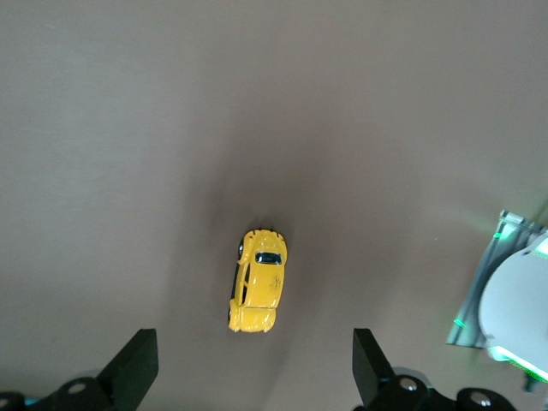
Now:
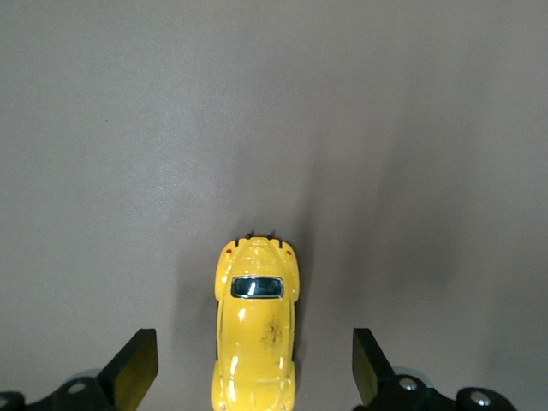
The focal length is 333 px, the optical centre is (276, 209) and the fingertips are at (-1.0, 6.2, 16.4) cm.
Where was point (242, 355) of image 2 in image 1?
[259, 292]
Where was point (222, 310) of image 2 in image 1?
[248, 268]
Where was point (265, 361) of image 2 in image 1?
[270, 296]
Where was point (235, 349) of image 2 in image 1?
[255, 289]
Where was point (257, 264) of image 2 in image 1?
[266, 245]
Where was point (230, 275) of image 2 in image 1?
[253, 251]
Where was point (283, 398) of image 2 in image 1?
[270, 317]
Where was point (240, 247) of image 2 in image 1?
[256, 235]
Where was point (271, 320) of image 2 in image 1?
[275, 275]
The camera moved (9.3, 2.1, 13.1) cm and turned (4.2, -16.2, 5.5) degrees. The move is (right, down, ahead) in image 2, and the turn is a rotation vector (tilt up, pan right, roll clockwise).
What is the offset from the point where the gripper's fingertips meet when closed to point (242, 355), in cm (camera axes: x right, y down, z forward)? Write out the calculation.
Same point in image 1: (259, 292)
Lens distortion: small
With the camera's turn undone = (259, 292) rotated by (-4.2, 16.2, -5.5) degrees = (365, 318)
Shift in x = 365 - 242 = 123 px
Pixels from centre = 365 - 276 = 89 px
Depth = (focal length × move right - pixels from centre × move ahead) / shift = (333 × 9.3 - 89 × 13.1) / 123 = (3096.9 - 1165.9) / 123 = 1931 / 123 = 15.7 cm
Right of the camera = (x - centre x) × depth / focal length = (242 - 276) × 15.7 / 333 = -1.6 cm
Down from the camera = (y - centre y) × depth / focal length = (355 - 209) × 15.7 / 333 = 6.9 cm
Offset = (right, down, depth) - fingertips = (-1.6, 6.9, 15.7) - (-1.0, 6.2, 16.4) = (-0.6, 0.7, -0.7) cm
If I closed now, would that point be between the fingertips? yes
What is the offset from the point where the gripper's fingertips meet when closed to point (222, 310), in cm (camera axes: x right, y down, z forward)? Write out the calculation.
Same point in image 1: (248, 268)
Lens distortion: small
With the camera's turn undone = (248, 268) rotated by (-4.2, 16.2, -5.5) degrees = (351, 293)
Shift in x = 351 - 222 = 129 px
Pixels from centre = 351 - 276 = 75 px
Depth = (focal length × move right - pixels from centre × move ahead) / shift = (333 × 9.3 - 75 × 13.1) / 129 = (3096.9 - 982.5) / 129 = 2114.4 / 129 = 16.4 cm
Right of the camera = (x - centre x) × depth / focal length = (222 - 276) × 16.4 / 333 = -2.7 cm
Down from the camera = (y - centre y) × depth / focal length = (310 - 209) × 16.4 / 333 = 5.0 cm
Offset = (right, down, depth) - fingertips = (-2.7, 5.0, 16.4) - (-1.0, 6.2, 16.4) = (-1.7, -1.2, 0.0) cm
If I closed now, would that point be between the fingertips? maybe
